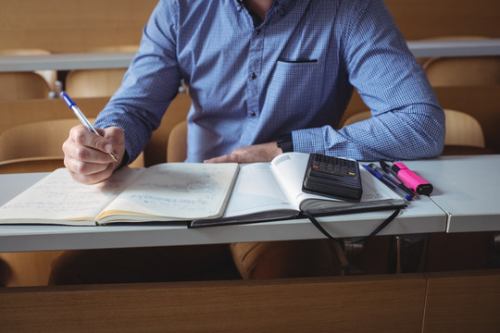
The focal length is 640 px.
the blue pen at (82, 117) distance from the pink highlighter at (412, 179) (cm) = 49.1
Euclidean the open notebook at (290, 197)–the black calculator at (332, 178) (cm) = 6.4
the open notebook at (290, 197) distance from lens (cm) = 87.6
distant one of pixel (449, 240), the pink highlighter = pixel (449, 240)
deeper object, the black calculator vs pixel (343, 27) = pixel (343, 27)
